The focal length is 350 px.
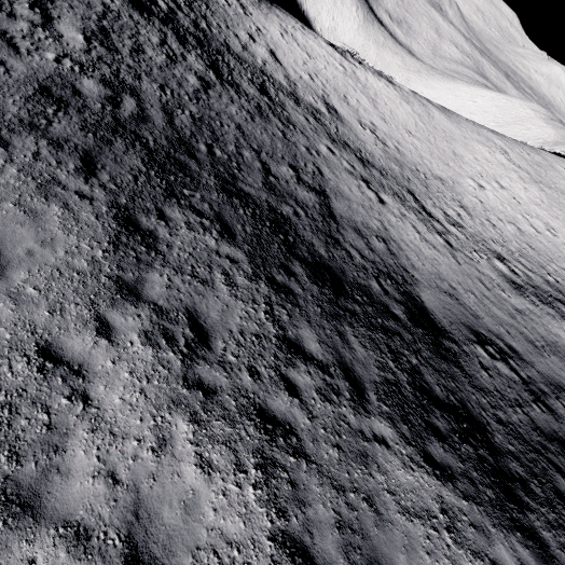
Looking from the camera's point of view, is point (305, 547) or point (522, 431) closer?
point (305, 547)

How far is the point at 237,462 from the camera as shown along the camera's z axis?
19.5ft

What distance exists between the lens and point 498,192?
3101cm

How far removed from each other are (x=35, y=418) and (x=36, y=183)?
18.8ft

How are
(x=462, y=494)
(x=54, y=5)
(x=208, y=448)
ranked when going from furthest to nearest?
1. (x=54, y=5)
2. (x=462, y=494)
3. (x=208, y=448)

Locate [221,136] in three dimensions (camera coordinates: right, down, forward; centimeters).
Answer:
(-269, -631, 1497)

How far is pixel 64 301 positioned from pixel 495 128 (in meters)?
97.9

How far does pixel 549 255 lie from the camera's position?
26.0m

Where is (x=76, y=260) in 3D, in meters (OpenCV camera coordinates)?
(-4.46, -0.47, 7.16)

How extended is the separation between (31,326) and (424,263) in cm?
1601

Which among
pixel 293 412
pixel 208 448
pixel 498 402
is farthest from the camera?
pixel 498 402

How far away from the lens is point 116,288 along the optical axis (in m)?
7.25

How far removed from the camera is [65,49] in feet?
40.9

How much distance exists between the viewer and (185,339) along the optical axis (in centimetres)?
726

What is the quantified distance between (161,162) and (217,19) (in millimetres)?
19552

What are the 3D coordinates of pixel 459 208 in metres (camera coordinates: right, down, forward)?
(12.80, -5.33, 26.15)

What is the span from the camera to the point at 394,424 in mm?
8396

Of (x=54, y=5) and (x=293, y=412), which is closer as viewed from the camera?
(x=293, y=412)

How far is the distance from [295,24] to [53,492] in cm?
4180

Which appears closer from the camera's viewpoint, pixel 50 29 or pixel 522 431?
pixel 522 431

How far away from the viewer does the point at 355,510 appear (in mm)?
6367

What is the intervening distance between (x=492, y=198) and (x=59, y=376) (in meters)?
32.9

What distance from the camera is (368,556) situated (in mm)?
5879
